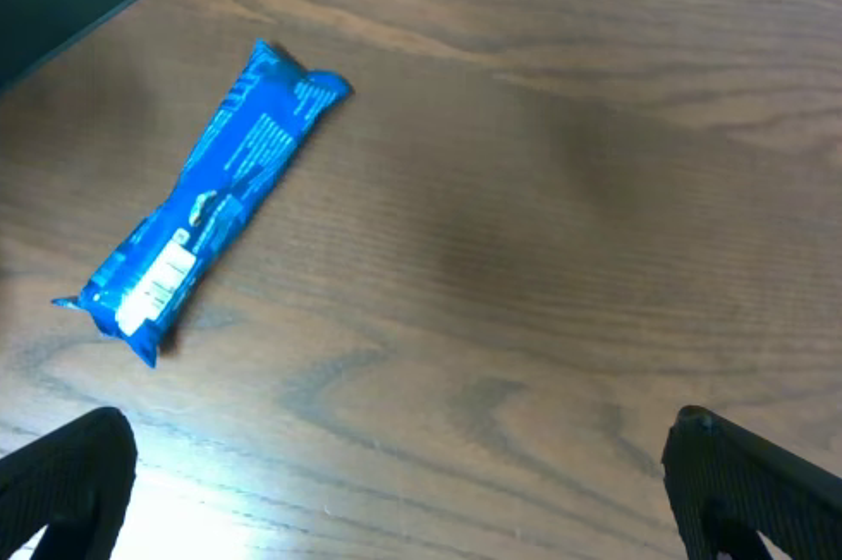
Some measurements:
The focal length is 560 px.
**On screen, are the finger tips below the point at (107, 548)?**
No.

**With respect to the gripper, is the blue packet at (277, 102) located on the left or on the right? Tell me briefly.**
Left, that's it.

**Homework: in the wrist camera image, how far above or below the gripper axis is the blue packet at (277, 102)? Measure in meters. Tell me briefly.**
0.021 m up.

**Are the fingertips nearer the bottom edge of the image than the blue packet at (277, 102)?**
Yes.

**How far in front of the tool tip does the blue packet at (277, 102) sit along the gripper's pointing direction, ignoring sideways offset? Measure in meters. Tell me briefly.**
0.218 m more.

